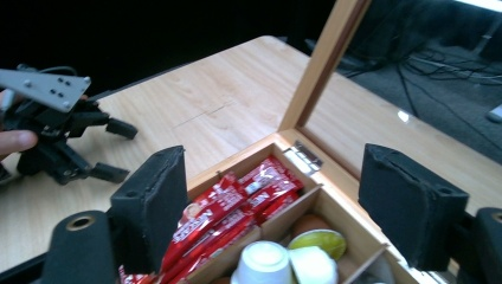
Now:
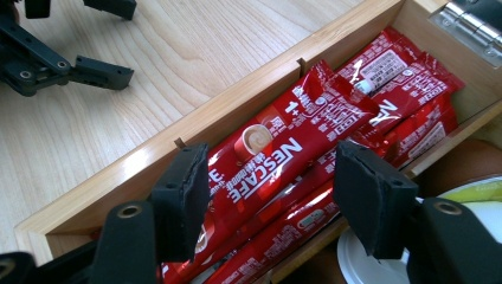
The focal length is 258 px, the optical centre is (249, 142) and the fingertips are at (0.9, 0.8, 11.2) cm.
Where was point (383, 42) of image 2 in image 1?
[267, 162]
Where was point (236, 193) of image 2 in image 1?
[177, 238]
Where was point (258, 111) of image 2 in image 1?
[196, 196]
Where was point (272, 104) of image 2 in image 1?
[203, 193]
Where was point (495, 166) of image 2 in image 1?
[316, 225]
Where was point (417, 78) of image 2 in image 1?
[281, 181]
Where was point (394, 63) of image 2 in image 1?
[272, 173]
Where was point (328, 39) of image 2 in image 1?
[233, 161]
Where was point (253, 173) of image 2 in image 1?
[188, 227]
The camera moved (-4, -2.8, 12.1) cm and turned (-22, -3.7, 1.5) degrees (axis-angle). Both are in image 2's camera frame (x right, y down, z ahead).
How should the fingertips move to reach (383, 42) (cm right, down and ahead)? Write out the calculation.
In image 1: (267, 162)
Lens distortion: small
With the camera's turn undone = (267, 162) rotated by (22, 3.7, -1.5) degrees = (284, 59)
Parallax in x = 284 - 383 = -99 px
Pixels from centre = 284 - 249 = 35 px
Depth = (focal length · move right - pixels from centre · move ahead) / parallax = (258 · (-4) - 35 · 12.1) / (-99) = (-1032 - 423.5) / (-99) = -1455.5 / (-99) = 14.7 cm
Right of the camera = (x - centre x) · depth / focal length = (383 - 249) · 14.7 / 258 = 7.6 cm
Down from the camera = (y - centre y) · depth / focal length = (42 - 142) · 14.7 / 258 = -5.7 cm
Offset = (right, down, depth) - fingertips = (7.6, -5.7, 14.7) - (0.9, 0.8, 11.2) = (6.7, -6.5, 3.5) cm
Between the fingers? no
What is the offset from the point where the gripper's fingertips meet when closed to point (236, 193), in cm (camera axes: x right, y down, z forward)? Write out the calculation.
In image 1: (177, 238)
Lens distortion: small
With the camera's turn undone = (177, 238) rotated by (22, 3.7, -1.5) degrees = (200, 136)
Parallax in y = 136 - 193 = -57 px
Pixels from centre = 136 - 142 = -6 px
Depth = (focal length · move down - pixels from centre · move ahead) / parallax = (258 · (-2.8) - (-6) · 12.1) / (-57) = (-722.4 - (-72.6)) / (-57) = -649.8 / (-57) = 11.4 cm
Right of the camera = (x - centre x) · depth / focal length = (236 - 249) · 11.4 / 258 = -0.6 cm
Down from the camera = (y - centre y) · depth / focal length = (193 - 142) · 11.4 / 258 = 2.3 cm
Offset = (right, down, depth) - fingertips = (-0.6, 2.3, 11.4) - (0.9, 0.8, 11.2) = (-1.5, 1.5, 0.2) cm
Between the fingers? maybe
